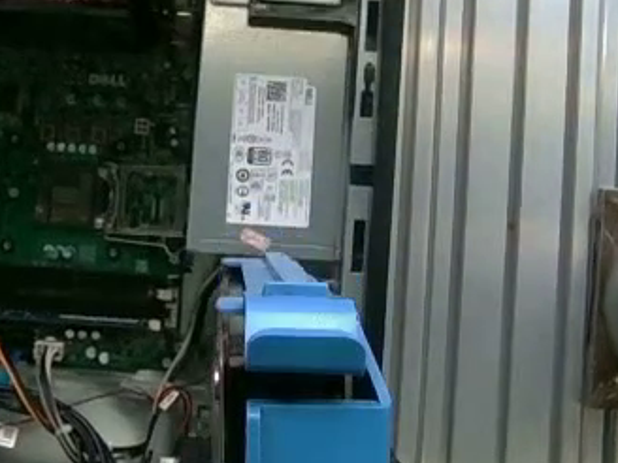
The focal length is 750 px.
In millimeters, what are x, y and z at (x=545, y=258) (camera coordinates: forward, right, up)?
(569, 171, -19)

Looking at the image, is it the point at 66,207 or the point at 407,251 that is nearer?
the point at 66,207

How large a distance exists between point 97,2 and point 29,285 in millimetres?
220

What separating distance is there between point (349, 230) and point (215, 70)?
10.7cm

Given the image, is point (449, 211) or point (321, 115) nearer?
point (321, 115)

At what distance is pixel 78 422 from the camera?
469mm

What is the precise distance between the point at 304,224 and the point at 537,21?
29.0 cm

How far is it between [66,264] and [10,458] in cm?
14.9

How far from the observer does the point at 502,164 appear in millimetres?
563

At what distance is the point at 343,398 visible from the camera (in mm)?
116

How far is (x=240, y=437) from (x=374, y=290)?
10.67 inches

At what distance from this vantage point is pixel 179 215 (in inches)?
19.84

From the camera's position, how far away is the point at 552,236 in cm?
56.9

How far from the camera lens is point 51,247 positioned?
1.672 feet

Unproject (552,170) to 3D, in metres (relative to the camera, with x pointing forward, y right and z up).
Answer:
(0.568, 0.178, 0.046)

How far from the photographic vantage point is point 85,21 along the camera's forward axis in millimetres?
399

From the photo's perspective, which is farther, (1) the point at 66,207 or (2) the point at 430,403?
(2) the point at 430,403

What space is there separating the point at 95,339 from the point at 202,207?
18.0 cm

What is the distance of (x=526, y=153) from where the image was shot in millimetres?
565

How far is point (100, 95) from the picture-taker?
50.8 centimetres

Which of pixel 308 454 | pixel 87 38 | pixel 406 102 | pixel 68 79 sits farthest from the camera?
pixel 406 102

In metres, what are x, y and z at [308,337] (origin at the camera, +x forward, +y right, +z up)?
(0.112, 0.000, -0.016)

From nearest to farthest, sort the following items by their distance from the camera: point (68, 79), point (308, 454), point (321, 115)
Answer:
point (308, 454) → point (321, 115) → point (68, 79)
